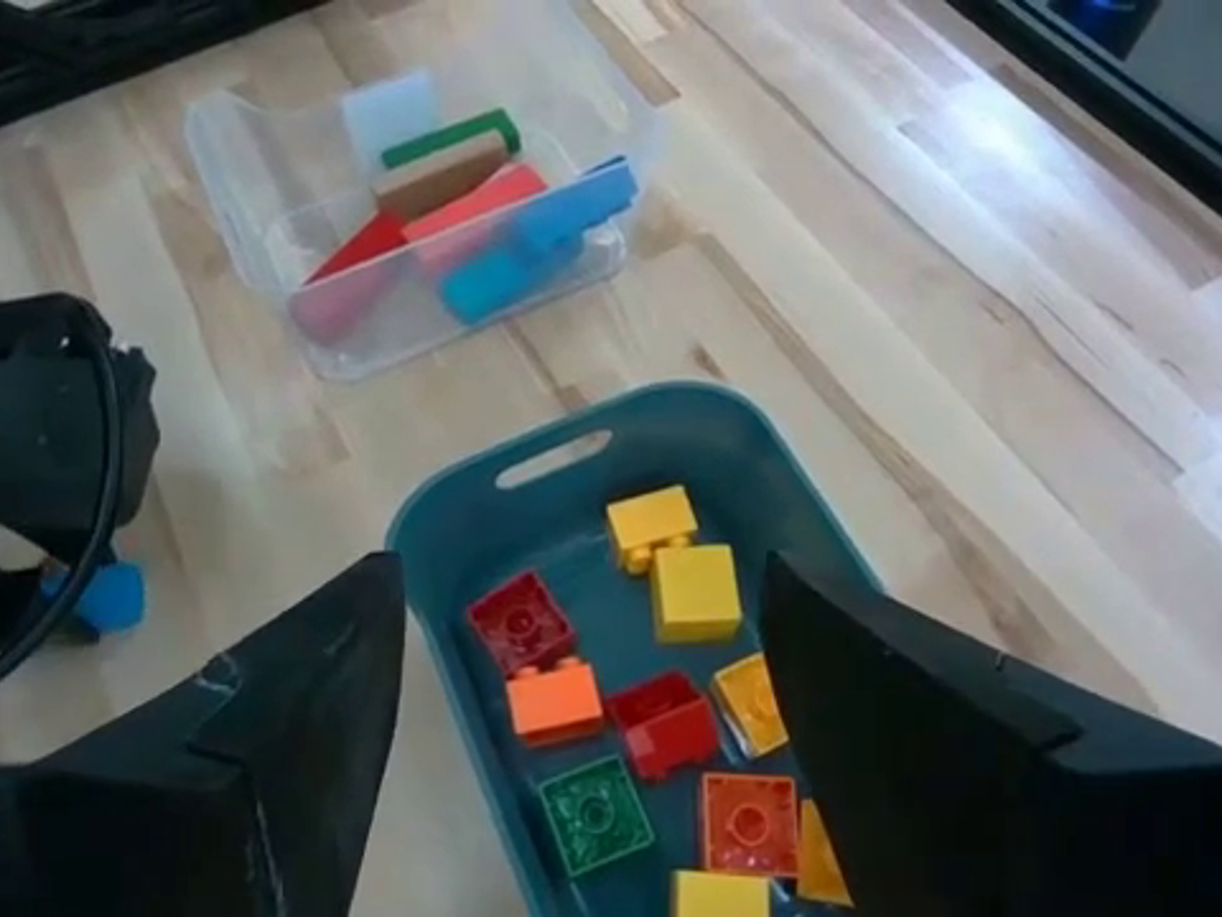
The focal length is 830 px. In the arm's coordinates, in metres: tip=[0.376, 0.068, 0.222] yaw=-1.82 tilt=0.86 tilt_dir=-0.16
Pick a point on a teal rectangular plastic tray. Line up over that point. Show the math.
Teal rectangular plastic tray: pixel (484, 531)
Spot straight below the gripper: (617, 785)
Offset right in the picture ≈ -0.046 m
Offset up in the picture ≈ 0.091 m
Picture right, in the arm's axes = (cos(yaw), sin(yaw)) = (cos(-1.82), sin(-1.82)) = (-0.247, -0.969)
Picture up, in the arm's axes = (-sin(yaw), cos(yaw)) = (0.969, -0.247)
Move = offset right × picture right + offset up × picture up = -0.046 × (-0.247, -0.969) + 0.091 × (0.969, -0.247) = (0.100, 0.022) m
Goal = tip + move = (0.376, 0.068) + (0.100, 0.022) = (0.476, 0.090) m
Distance to move = √(0.100² + 0.022²) = 0.102 m
Lined up before moving (within 0.02 m)? 0.102 ≥ 0.02, so no
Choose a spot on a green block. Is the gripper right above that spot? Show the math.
Green block: pixel (591, 801)
Spot straight below the gripper: (617, 785)
Offset right in the picture ≈ -0.009 m
Offset up in the picture ≈ -0.005 m
Picture right, in the arm's axes = (cos(yaw), sin(yaw)) = (cos(-1.82), sin(-1.82)) = (-0.247, -0.969)
Picture up, in the arm's axes = (-sin(yaw), cos(yaw)) = (0.969, -0.247)
Move = offset right × picture right + offset up × picture up = -0.009 × (-0.247, -0.969) + (-0.005) × (0.969, -0.247) = (-0.003, 0.010) m
Goal = tip + move = (0.376, 0.068) + (-0.003, 0.010) = (0.373, 0.078) m
Distance to move = √((-0.003)² + 0.010²) = 0.010 m
Lined up (within 0.02 m)? 0.010 < 0.02, so yes
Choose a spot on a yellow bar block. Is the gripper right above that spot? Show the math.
Yellow bar block: pixel (744, 696)
Spot straight below the gripper: (617, 785)
Offset right in the picture ≈ 0.049 m
Offset up in the picture ≈ 0.030 m
Picture right, in the arm's axes = (cos(yaw), sin(yaw)) = (cos(-1.82), sin(-1.82)) = (-0.247, -0.969)
Picture up, in the arm's axes = (-sin(yaw), cos(yaw)) = (0.969, -0.247)
Move = offset right × picture right + offset up × picture up = 0.049 × (-0.247, -0.969) + 0.030 × (0.969, -0.247) = (0.017, -0.055) m
Goal = tip + move = (0.376, 0.068) + (0.017, -0.055) = (0.393, 0.013) m
Distance to move = √(0.017² + (-0.055)²) = 0.058 m
Lined up (within 0.02 m)? 0.058 ≥ 0.02, so no
